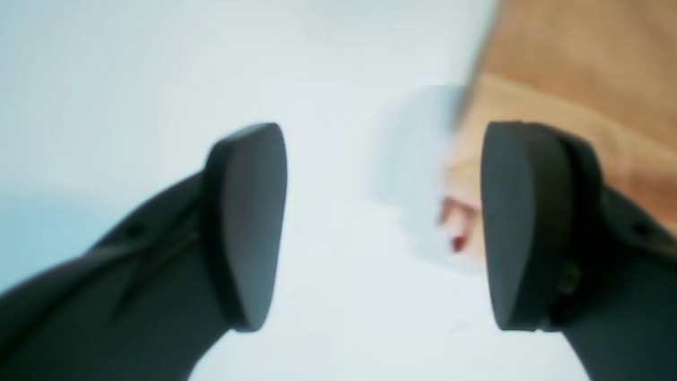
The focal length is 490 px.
### camera to the spot at pixel (454, 136) distance pls
(Unit: cm)
20.1 centimeters.

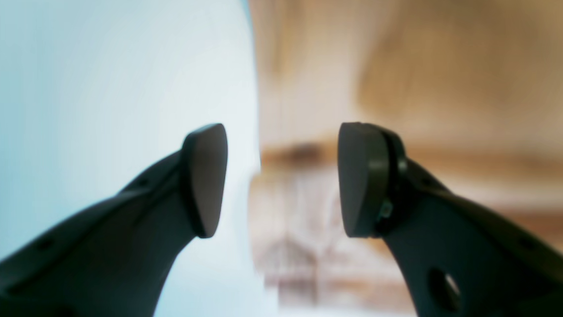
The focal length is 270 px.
### camera to the spot at pixel (240, 135) distance pls
(Unit: cm)
16.0 centimeters.

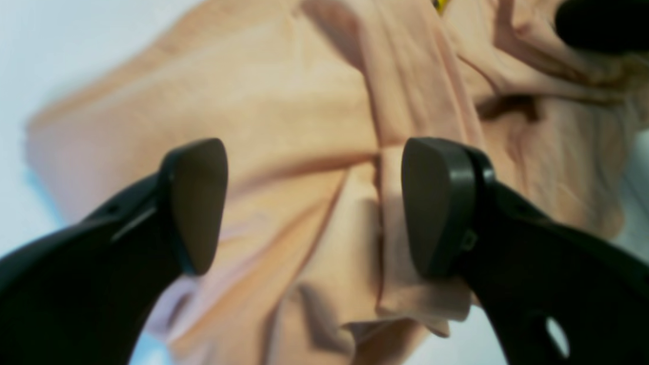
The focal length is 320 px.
### camera to the spot at pixel (519, 42) distance pls
(Unit: cm)
18.3 centimeters.

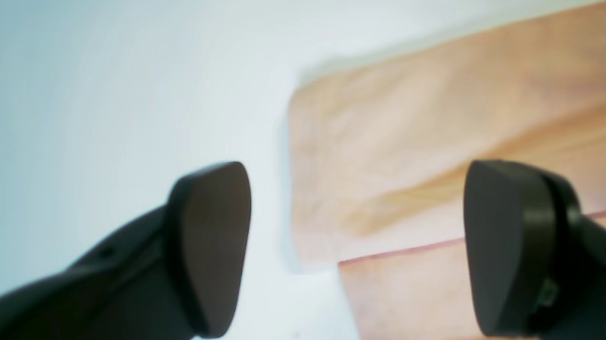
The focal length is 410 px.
### camera to the spot at pixel (281, 145) distance pls
(Unit: cm)
23.6 centimeters.

